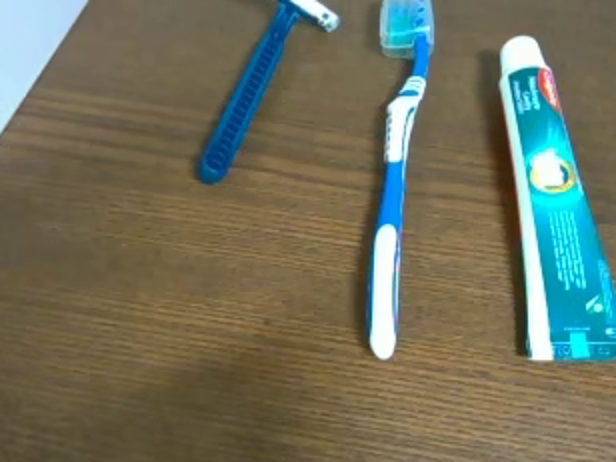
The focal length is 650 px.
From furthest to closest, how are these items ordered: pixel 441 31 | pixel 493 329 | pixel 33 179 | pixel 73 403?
1. pixel 441 31
2. pixel 33 179
3. pixel 493 329
4. pixel 73 403

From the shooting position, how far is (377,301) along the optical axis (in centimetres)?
21.6

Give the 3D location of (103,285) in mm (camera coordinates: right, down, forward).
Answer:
(-73, 19, 225)

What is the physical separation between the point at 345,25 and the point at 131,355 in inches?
7.60

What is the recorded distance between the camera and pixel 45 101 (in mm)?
280

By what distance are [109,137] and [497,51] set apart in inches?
7.17

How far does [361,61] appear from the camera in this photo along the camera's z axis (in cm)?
30.3

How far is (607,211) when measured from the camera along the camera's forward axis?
0.837 feet

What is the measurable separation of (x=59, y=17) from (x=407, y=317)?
20.7 centimetres

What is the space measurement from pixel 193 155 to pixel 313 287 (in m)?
0.078

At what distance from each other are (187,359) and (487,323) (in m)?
0.102

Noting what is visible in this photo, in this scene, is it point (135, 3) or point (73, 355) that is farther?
point (135, 3)

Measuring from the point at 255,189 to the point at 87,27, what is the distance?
0.131m

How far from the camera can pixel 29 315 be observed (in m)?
0.217

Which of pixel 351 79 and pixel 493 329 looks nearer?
pixel 493 329

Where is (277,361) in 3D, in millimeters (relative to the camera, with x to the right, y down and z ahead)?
(-10, 43, 212)

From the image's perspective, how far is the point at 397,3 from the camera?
1.020ft

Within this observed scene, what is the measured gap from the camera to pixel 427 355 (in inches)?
8.47

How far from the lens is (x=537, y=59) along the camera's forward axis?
0.274 m

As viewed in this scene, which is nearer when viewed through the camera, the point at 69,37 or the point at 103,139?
the point at 103,139

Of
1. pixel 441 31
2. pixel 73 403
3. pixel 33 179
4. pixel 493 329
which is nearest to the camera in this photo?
pixel 73 403

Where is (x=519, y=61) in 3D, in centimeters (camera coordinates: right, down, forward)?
(8.7, -7.0, 27.6)

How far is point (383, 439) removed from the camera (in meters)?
0.197
